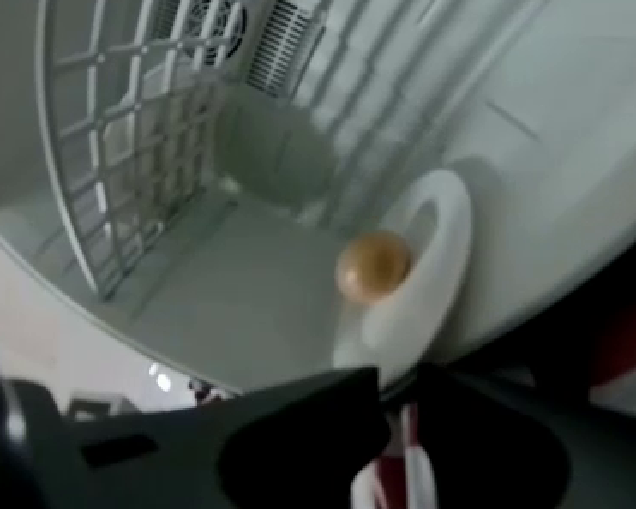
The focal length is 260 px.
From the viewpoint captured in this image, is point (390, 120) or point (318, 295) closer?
point (390, 120)

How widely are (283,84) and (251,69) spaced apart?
37mm

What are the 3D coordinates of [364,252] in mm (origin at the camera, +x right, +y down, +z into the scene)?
(27, -1, 155)

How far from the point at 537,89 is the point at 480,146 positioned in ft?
0.160

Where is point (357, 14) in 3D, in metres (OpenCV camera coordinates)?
(0.019, -0.198, 0.167)

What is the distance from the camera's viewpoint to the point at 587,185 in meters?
0.054

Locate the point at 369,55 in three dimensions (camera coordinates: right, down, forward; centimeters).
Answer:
(3.4, -17.1, 18.7)

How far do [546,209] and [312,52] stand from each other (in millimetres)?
229

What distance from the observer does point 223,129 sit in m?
0.278

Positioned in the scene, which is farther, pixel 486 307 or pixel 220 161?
pixel 220 161

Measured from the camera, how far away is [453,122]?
18.9cm

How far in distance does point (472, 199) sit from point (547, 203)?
57mm

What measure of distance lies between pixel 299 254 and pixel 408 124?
18.1cm

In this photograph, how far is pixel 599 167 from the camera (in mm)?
50

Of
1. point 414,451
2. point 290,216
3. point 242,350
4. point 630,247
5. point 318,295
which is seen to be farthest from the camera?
point 290,216

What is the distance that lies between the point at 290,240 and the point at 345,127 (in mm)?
140

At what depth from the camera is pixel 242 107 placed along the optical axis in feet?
0.835

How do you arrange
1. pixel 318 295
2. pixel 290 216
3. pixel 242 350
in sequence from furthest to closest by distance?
1. pixel 290 216
2. pixel 318 295
3. pixel 242 350

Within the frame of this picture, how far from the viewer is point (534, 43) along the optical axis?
4.03 inches

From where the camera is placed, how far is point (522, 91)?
104 millimetres

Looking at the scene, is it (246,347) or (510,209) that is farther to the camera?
(246,347)

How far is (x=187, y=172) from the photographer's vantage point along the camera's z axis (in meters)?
0.250

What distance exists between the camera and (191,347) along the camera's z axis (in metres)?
0.202
